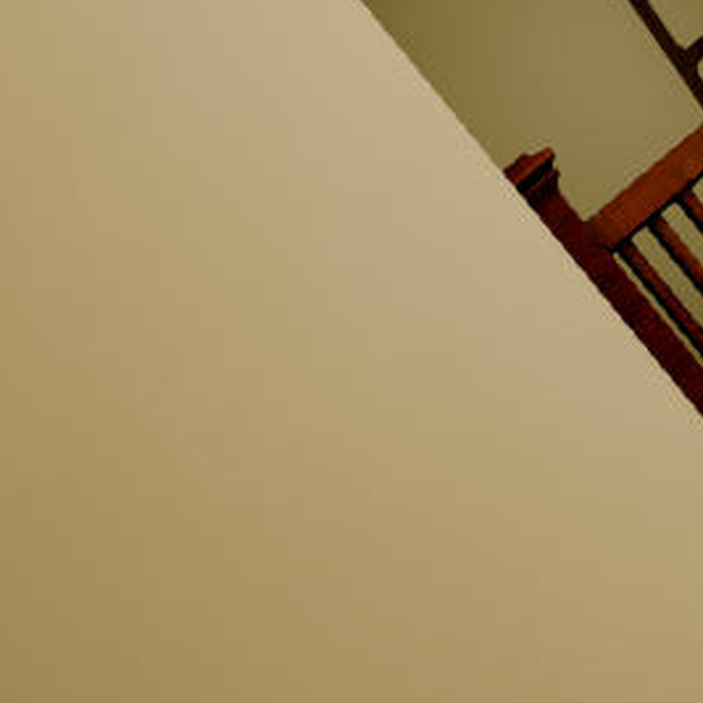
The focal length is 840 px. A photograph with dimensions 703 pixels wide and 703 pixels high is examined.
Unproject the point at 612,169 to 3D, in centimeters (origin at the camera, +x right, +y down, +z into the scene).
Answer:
(105, -70, 342)

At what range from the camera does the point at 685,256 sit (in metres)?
1.55

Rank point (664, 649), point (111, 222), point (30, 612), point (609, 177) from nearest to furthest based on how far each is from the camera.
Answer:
point (664, 649) < point (30, 612) < point (111, 222) < point (609, 177)

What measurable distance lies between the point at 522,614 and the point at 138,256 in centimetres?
77

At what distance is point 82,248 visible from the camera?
4.55ft

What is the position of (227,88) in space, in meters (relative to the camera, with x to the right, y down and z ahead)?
(-0.16, -0.36, 1.40)

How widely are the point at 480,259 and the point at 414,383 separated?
0.69ft

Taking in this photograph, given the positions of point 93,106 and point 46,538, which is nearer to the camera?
point 46,538

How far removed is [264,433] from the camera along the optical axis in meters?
1.30

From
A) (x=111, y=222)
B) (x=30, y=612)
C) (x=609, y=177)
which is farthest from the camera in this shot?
(x=609, y=177)

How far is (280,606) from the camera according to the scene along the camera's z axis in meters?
1.25

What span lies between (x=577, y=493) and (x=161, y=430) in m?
0.62

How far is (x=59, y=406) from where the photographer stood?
135 centimetres

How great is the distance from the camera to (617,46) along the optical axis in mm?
3512

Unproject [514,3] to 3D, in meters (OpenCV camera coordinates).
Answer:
(0.68, -1.31, 3.59)

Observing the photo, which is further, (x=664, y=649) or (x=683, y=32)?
(x=683, y=32)

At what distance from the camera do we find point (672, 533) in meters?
1.19

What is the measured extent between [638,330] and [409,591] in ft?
2.15

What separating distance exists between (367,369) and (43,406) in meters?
0.46

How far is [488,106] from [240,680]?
9.15 ft

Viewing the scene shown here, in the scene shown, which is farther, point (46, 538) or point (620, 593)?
point (46, 538)

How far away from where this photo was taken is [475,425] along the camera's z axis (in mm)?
1265

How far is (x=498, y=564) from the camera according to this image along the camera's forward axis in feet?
4.01
